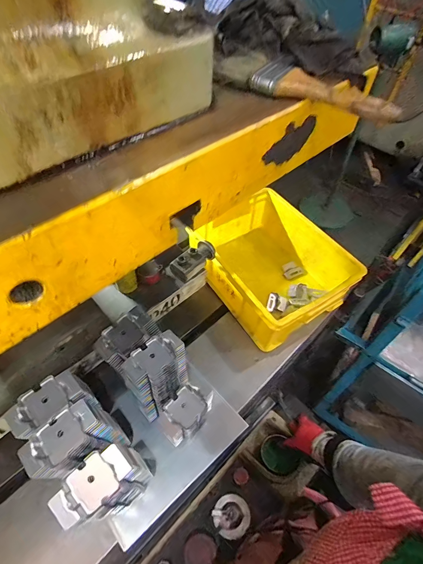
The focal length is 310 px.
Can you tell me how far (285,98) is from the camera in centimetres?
33.6

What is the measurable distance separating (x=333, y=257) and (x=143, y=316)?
45.2 centimetres

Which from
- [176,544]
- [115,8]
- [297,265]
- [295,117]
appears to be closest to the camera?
[115,8]

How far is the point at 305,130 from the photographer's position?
369 mm

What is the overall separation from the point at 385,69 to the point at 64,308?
9.076 feet

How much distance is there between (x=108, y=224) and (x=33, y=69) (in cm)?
10.5

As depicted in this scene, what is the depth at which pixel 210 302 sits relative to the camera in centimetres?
73.6

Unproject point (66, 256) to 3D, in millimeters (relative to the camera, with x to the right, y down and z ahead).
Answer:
(-106, -19, 226)

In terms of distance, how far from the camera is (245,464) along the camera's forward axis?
646mm

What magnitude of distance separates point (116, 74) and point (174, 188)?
0.089m

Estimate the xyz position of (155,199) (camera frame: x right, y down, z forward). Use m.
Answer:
(-0.046, -0.068, 0.255)

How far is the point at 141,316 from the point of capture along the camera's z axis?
48.6 cm

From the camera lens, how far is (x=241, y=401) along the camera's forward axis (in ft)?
1.976

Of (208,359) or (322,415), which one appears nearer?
(208,359)

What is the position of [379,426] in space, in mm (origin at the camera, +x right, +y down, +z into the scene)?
(721, 621, 1333)

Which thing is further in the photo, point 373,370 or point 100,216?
point 373,370

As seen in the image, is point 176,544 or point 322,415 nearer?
point 176,544

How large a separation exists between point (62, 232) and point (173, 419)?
1.186 feet

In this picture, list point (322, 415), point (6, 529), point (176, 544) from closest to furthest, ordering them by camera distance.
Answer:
point (6, 529) → point (176, 544) → point (322, 415)

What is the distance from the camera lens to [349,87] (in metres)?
0.385

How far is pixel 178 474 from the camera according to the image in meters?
0.531

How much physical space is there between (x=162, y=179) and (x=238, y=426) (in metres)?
0.490

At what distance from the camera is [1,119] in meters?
0.193
